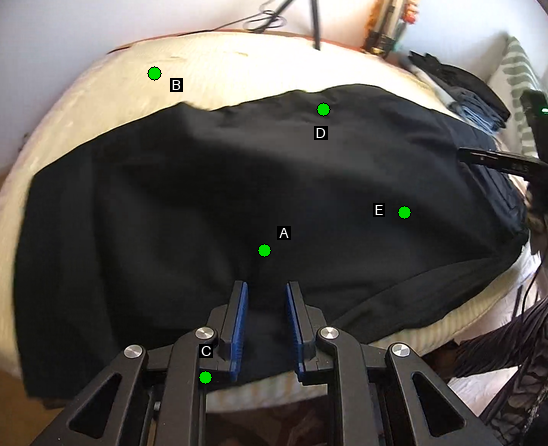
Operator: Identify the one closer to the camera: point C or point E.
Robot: Point C is in front.
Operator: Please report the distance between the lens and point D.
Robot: It's 20.0 centimetres away.
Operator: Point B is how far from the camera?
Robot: The depth is 22.8 centimetres.
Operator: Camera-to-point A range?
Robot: 12.2 centimetres.
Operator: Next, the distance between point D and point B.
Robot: Estimated: 21.6 centimetres.
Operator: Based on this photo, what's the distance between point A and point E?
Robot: It comes to 10.2 centimetres.
